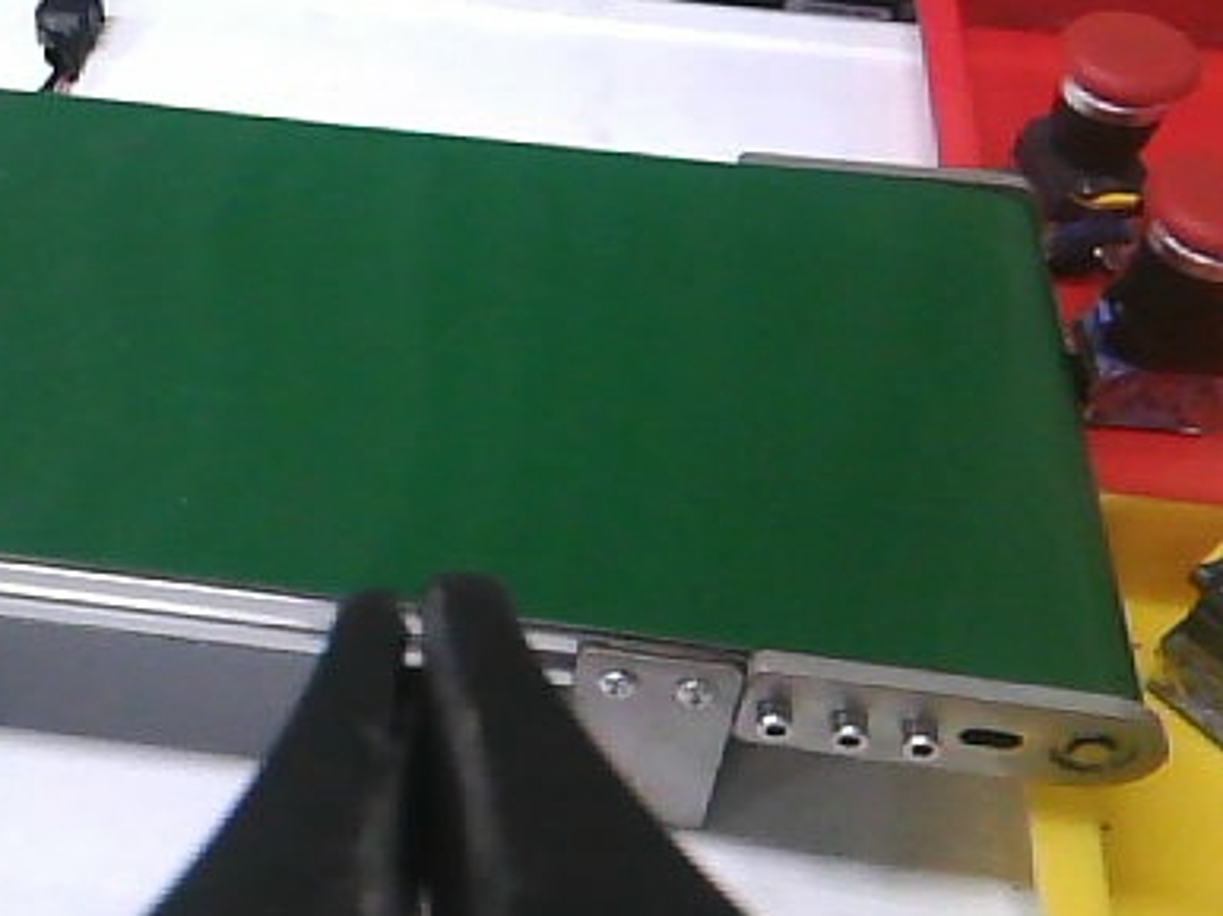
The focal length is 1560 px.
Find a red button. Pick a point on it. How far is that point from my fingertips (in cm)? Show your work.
Where the fingertips would meet: at (445, 712), depth ≈ 11.7 cm
Red button: at (1129, 58), depth ≈ 42.8 cm
Forward = object depth - fingertip depth = 42.8 - 11.7 = 31.1 cm
Right of the fingertips ≈ 19.4 cm
Down from the fingertips ≈ -9.3 cm
Total distance = √(forward² + right² + down²) = √(31.1² + 19.4² + (-9.3)²) = 37.8 cm
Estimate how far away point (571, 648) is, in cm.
31.2
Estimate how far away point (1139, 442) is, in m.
0.429
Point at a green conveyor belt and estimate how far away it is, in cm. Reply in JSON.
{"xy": [742, 407], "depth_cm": 35.2}
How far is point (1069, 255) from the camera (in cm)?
46.5
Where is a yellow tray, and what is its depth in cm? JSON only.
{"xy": [1145, 860], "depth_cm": 34.9}
